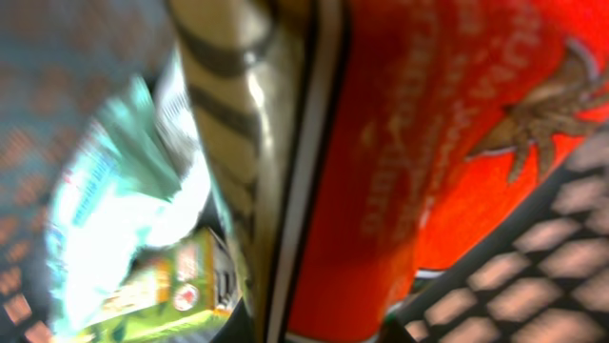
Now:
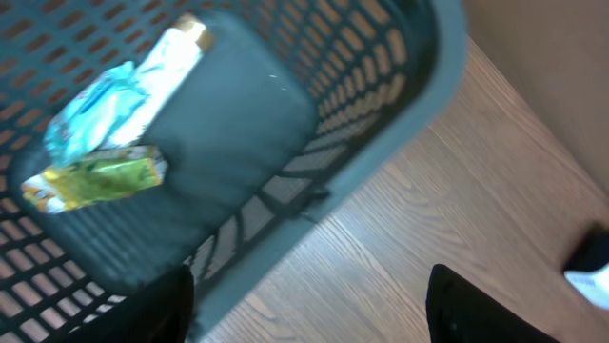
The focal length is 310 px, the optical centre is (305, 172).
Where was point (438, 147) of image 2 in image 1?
out of view
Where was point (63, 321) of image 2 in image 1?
out of view
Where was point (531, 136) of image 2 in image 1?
out of view
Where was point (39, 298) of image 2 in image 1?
out of view
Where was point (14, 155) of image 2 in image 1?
[24, 264]
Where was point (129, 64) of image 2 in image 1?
[137, 93]
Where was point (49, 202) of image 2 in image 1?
out of view
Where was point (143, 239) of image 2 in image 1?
out of view
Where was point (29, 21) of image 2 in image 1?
out of view
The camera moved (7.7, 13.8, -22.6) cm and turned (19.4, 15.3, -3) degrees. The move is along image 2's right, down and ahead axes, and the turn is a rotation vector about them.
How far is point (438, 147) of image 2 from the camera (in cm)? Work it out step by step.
Same point in image 1: out of view, so can't triangulate
Depth by eye: about 49.8 cm
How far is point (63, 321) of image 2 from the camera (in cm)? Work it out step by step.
Same point in image 1: out of view, so can't triangulate
Depth by eye: about 29.4 cm
